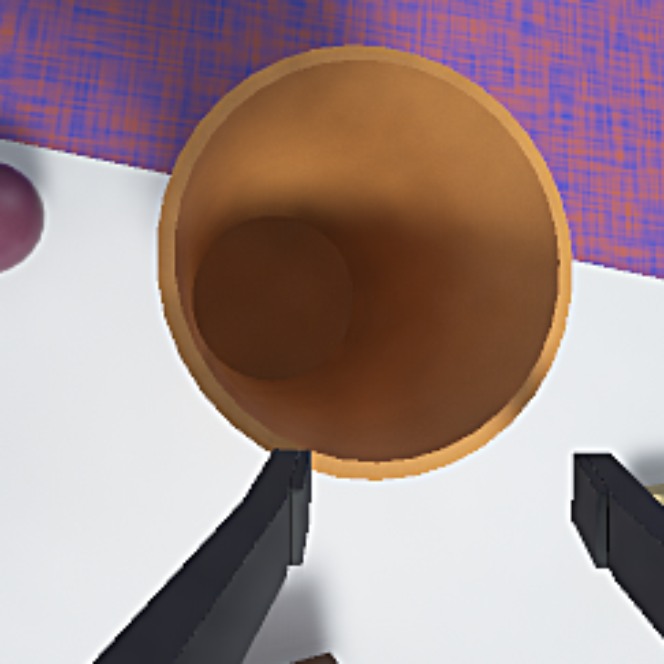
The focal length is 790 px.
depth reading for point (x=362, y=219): 22.9 cm
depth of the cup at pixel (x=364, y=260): 24.3 cm
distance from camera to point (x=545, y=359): 15.4 cm
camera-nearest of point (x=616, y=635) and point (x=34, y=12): point (x=34, y=12)
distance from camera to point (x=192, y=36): 25.1 cm
